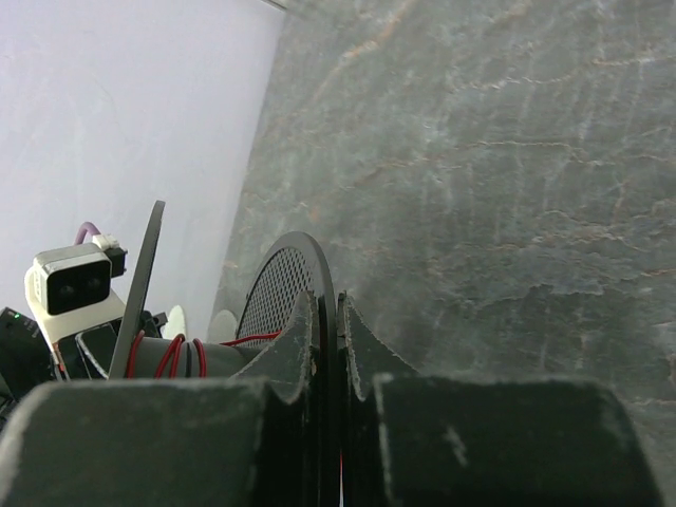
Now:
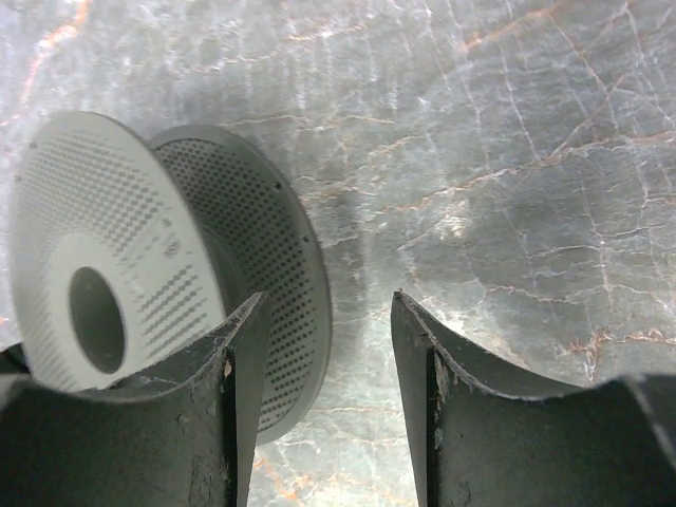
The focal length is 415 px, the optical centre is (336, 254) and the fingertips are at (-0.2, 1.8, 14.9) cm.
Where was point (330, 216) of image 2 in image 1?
[573, 261]
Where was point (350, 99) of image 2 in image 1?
[651, 136]
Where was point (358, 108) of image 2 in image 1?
[660, 147]
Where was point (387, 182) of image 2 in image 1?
[670, 240]
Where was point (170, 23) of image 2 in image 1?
[463, 42]
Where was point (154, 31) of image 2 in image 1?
[445, 48]
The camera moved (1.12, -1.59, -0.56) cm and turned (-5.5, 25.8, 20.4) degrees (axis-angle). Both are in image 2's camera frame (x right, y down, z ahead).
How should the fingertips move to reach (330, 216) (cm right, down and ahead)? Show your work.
Match in image 1: (573, 261)
Lens distortion: small
Without the rotation = (573, 261) rotated by (5.5, -25.8, -20.4) degrees = (352, 180)
Disparity in y = 180 - 216 = -36 px
Pixels from centre = 180 - 254 = -74 px
Depth = (focal length × move down - pixels from centre × move ahead) / disparity = (415 × (-1.59) - (-74) × (-0.56)) / (-36) = (-659.85 - 41.44) / (-36) = -701.29 / (-36) = 19.5 cm
Right of the camera = (x - centre x) × depth / focal length = (330 - 336) × 19.5 / 415 = -0.3 cm
Down from the camera = (y - centre y) × depth / focal length = (216 - 254) × 19.5 / 415 = -1.8 cm
From the fingertips = (right, down, depth) - fingertips = (-0.3, -1.8, 19.5) - (-0.2, 1.8, 14.9) = (-0.1, -3.6, 4.6) cm
Is that point where the fingertips would close? no
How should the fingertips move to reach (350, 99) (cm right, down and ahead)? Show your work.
Match in image 1: (651, 136)
Lens distortion: small
Without the rotation = (651, 136) rotated by (5.5, -25.8, -20.4) degrees = (374, 57)
Disparity in y = 57 - 99 = -42 px
Pixels from centre = 57 - 254 = -197 px
Depth = (focal length × move down - pixels from centre × move ahead) / disparity = (415 × (-1.59) - (-197) × (-0.56)) / (-42) = (-659.85 - 110.32) / (-42) = -770.17 / (-42) = 18.3 cm
Right of the camera = (x - centre x) × depth / focal length = (350 - 336) × 18.3 / 415 = 0.6 cm
Down from the camera = (y - centre y) × depth / focal length = (99 - 254) × 18.3 / 415 = -6.8 cm
From the fingertips = (right, down, depth) - fingertips = (0.6, -6.8, 18.3) - (-0.2, 1.8, 14.9) = (0.8, -8.6, 3.4) cm
Is that point where the fingertips would close? no
